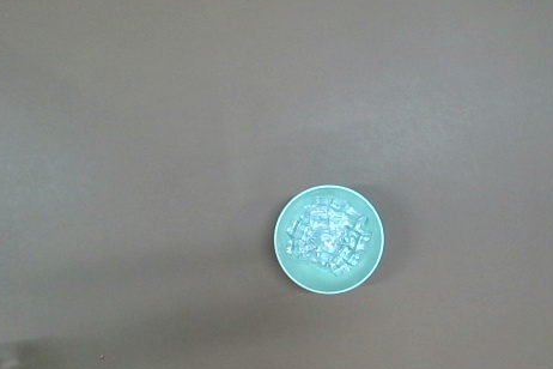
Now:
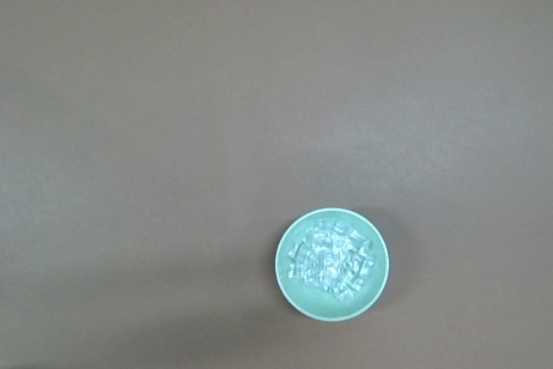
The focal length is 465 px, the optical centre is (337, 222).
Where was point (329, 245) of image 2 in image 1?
[326, 221]
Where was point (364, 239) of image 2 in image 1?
[360, 215]
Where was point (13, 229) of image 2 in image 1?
[19, 207]
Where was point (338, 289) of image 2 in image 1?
[334, 264]
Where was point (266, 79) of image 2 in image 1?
[264, 60]
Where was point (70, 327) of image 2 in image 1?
[75, 302]
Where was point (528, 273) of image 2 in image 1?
[519, 249]
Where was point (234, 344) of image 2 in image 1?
[234, 318]
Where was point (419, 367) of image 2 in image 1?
[413, 339]
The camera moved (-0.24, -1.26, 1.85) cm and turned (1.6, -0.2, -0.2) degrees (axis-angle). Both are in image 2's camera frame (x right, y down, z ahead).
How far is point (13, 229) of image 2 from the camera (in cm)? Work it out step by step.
Same point in image 1: (19, 207)
Lens distortion: small
Corrected for the turn = (19, 207) rotated by (-1.6, 0.2, 0.2) degrees = (22, 219)
Disparity in y = 219 - 229 = -10 px
Pixels from centre = 219 - 222 = -3 px
Depth = (focal length * move down - pixels from centre * move ahead) / disparity = (465 * (-1.26) - (-3) * 1.85) / (-10) = (-585.9 - (-5.55)) / (-10) = -580.35 / (-10) = 58.0 cm
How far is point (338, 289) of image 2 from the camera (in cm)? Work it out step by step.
Same point in image 1: (334, 264)
Lens distortion: small
Corrected for the turn = (334, 264) rotated by (-1.6, 0.2, 0.2) degrees = (335, 277)
Disparity in y = 277 - 289 = -12 px
Pixels from centre = 277 - 222 = 55 px
Depth = (focal length * move down - pixels from centre * move ahead) / disparity = (465 * (-1.26) - 55 * 1.85) / (-12) = (-585.9 - 101.75) / (-12) = -687.65 / (-12) = 57.3 cm
